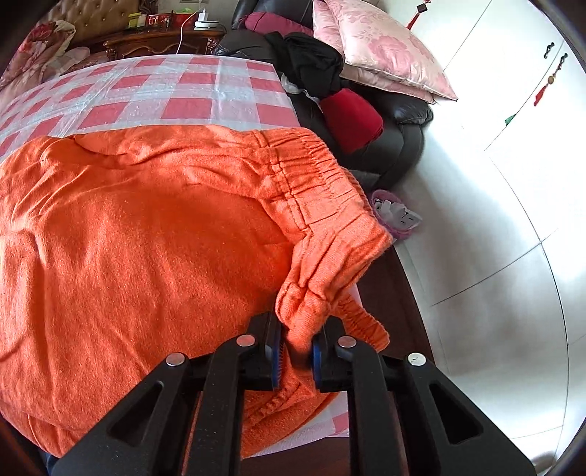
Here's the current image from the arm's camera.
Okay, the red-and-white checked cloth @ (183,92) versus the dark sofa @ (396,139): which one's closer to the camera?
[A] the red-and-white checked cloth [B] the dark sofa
A
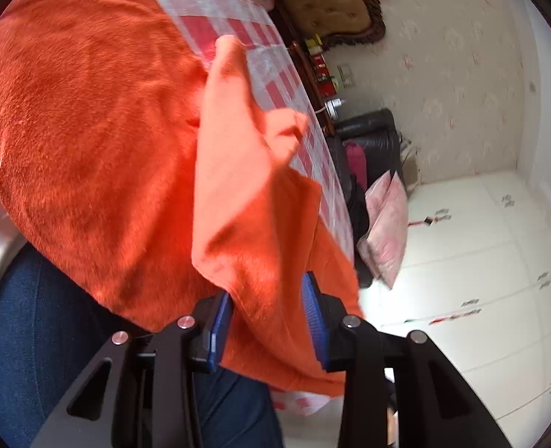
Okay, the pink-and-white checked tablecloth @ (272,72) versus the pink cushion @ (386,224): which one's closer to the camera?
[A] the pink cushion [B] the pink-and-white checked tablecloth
B
